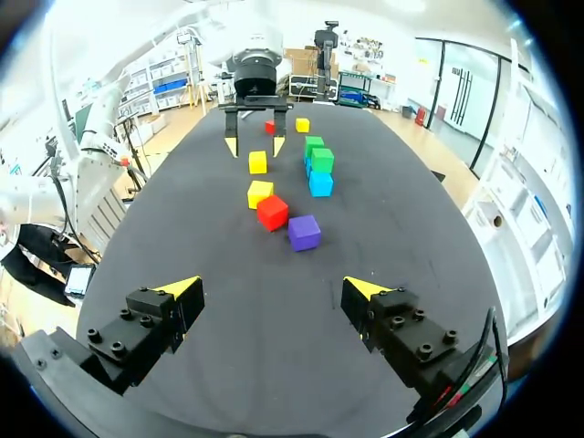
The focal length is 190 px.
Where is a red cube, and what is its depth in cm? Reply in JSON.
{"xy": [272, 209], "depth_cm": 23.9}
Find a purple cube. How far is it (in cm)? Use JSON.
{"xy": [303, 228], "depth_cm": 22.0}
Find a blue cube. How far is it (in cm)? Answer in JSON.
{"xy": [321, 182], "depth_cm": 28.6}
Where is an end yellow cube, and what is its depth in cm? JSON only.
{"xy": [303, 123], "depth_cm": 47.0}
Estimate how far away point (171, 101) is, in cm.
351.1
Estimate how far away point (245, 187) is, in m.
0.317
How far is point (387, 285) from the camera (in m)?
0.195
